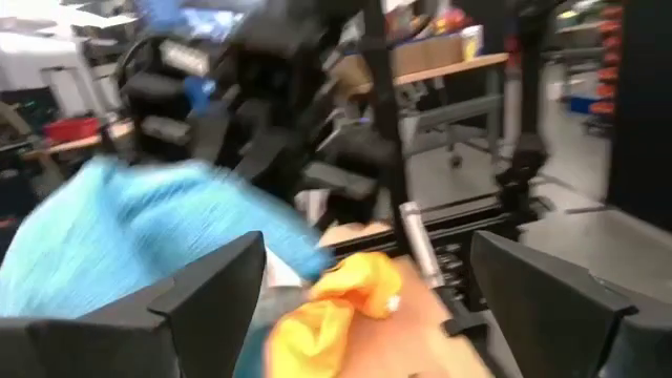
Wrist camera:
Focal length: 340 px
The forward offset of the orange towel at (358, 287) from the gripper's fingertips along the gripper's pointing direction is 0.33 m.
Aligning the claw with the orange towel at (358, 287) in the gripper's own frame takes 0.02 m right and 0.25 m down.
